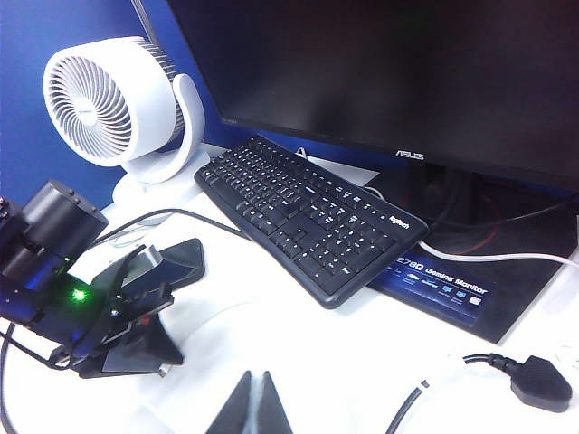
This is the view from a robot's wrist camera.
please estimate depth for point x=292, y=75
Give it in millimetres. About 431 mm.
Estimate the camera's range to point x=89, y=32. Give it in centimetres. About 77.3 cm.
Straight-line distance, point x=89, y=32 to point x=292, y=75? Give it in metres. About 0.549 m.
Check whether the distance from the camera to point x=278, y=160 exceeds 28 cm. Yep.
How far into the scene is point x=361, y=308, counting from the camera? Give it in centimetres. About 45.2 cm.
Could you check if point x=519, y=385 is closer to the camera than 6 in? Nope.
